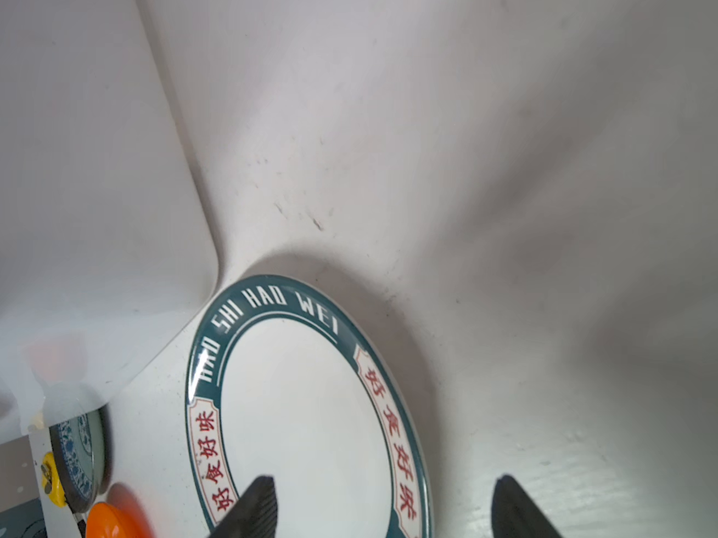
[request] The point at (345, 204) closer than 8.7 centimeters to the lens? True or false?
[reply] false
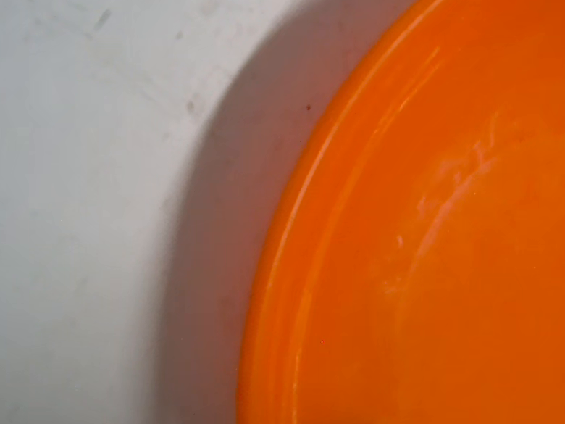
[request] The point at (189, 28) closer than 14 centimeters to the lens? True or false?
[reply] true
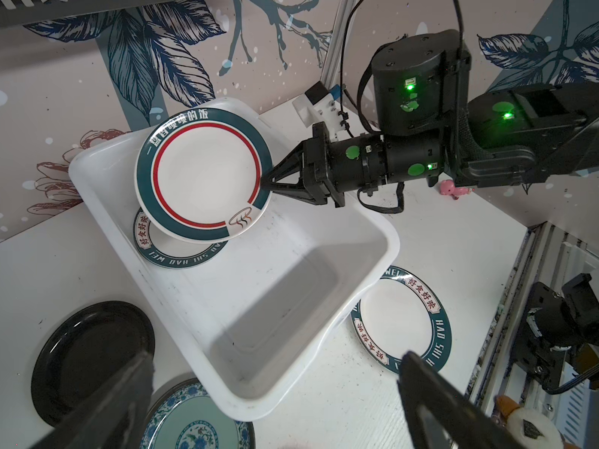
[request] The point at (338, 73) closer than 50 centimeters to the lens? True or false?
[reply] false
